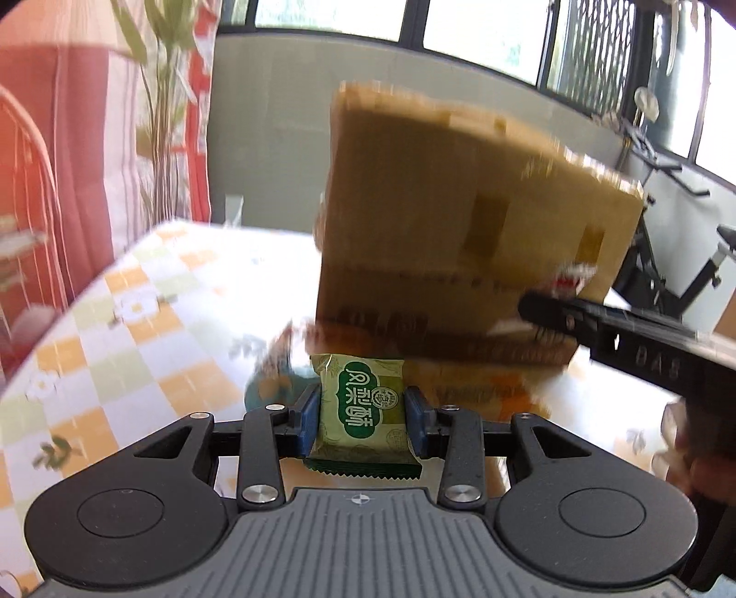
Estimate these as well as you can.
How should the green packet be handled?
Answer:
Grip it gently by its sides so the wrapper doesn't tear and the contents aren't crushed.
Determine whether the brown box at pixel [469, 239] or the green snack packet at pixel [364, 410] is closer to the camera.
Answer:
green snack packet
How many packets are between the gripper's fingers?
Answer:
Just one
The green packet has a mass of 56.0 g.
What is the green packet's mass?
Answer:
The green packet's mass is 56.0 g.
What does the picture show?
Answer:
A black gripper holds a small green packet over a table with a checked floral cloth, with a large cardboard box behind it and another black device at the right.
